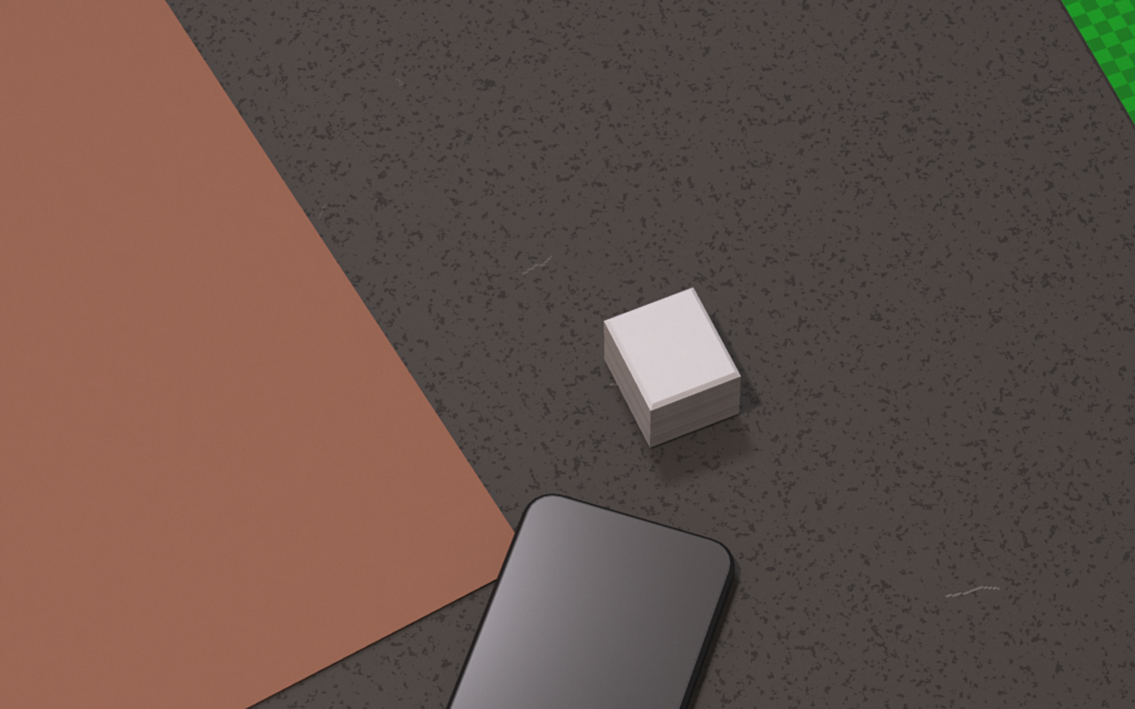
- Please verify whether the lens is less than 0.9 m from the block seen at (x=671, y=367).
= No.
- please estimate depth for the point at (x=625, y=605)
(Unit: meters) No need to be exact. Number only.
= 1.2
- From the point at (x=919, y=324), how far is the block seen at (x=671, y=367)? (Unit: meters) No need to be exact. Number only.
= 0.1
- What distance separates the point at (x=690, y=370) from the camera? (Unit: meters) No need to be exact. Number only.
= 1.3
